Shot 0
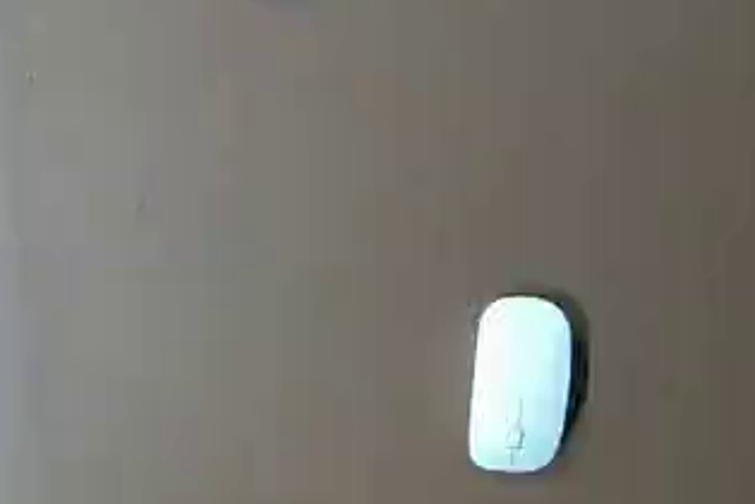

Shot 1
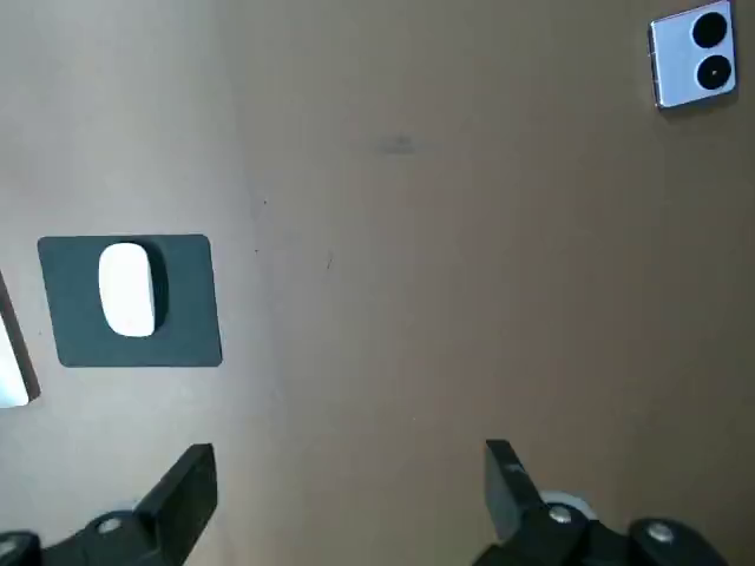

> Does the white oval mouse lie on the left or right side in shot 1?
left
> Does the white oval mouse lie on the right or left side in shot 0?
right
